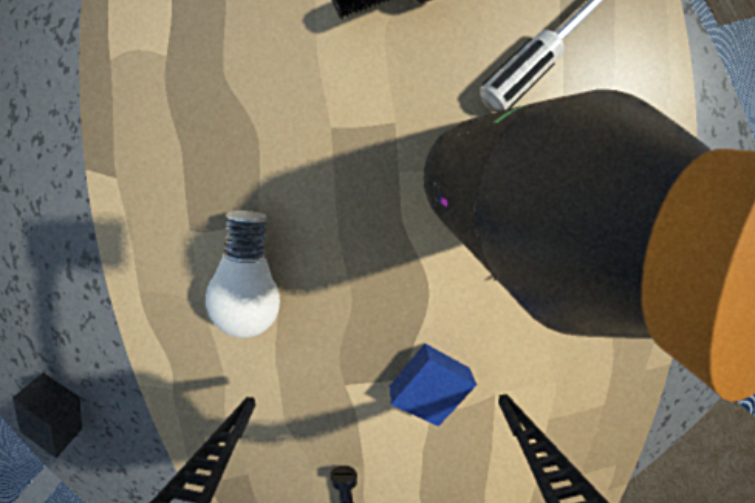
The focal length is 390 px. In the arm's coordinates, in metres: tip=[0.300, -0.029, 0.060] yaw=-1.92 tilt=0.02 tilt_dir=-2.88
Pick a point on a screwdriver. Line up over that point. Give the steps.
Screwdriver: at (542, 51)
Spot straight below the gripper: (375, 372)
Offset right in the picture ≈ 0.068 m
Offset up in the picture ≈ 0.145 m
Picture right, in the arm's axes = (cos(yaw), sin(yaw)) = (cos(-1.92), sin(-1.92)) = (-0.342, -0.940)
Picture up, in the arm's axes = (-sin(yaw), cos(yaw)) = (0.940, -0.342)
Move = offset right * picture right + offset up * picture up = 0.068 * (-0.342, -0.940) + 0.145 * (0.940, -0.342) = (0.113, -0.114) m
Goal = tip + move = (0.300, -0.029) + (0.113, -0.114) = (0.413, -0.143) m
Length of the move = sqrt(0.113^2 + (-0.114)^2) = 0.161 m
Lined up to begin with (within 0.02 m)? 0.161 >= 0.02, so no
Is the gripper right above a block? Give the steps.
Block: at (432, 386)
Spot straight below the gripper: (375, 372)
Offset right in the picture ≈ 0.026 m
Offset up in the picture ≈ 0.002 m
Picture right, in the arm's axes = (cos(yaw), sin(yaw)) = (cos(-1.92), sin(-1.92)) = (-0.342, -0.940)
Picture up, in the arm's axes = (-sin(yaw), cos(yaw)) = (0.940, -0.342)
Move = offset right * picture right + offset up * picture up = 0.026 * (-0.342, -0.940) + 0.002 * (0.940, -0.342) = (-0.007, -0.025) m
Goal = tip + move = (0.300, -0.029) + (-0.007, -0.025) = (0.293, -0.054) m
Length of the move = sqrt((-0.007)^2 + (-0.025)^2) = 0.026 m
Lined up (within 0.02 m)? 0.026 >= 0.02, so no
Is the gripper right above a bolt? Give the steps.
Bolt: at (344, 483)
Spot straight below the gripper: (375, 372)
Offset right in the picture ≈ -0.017 m
Offset up in the picture ≈ -0.066 m
Picture right, in the arm's axes = (cos(yaw), sin(yaw)) = (cos(-1.92), sin(-1.92)) = (-0.342, -0.940)
Picture up, in the arm's axes = (-sin(yaw), cos(yaw)) = (0.940, -0.342)
Move = offset right * picture right + offset up * picture up = -0.017 * (-0.342, -0.940) + (-0.066) * (0.940, -0.342) = (-0.056, 0.039) m
Goal = tip + move = (0.300, -0.029) + (-0.056, 0.039) = (0.244, 0.010) m
Length of the move = sqrt((-0.056)^2 + 0.039^2) = 0.068 m
Lined up (within 0.02 m)? 0.068 >= 0.02, so no
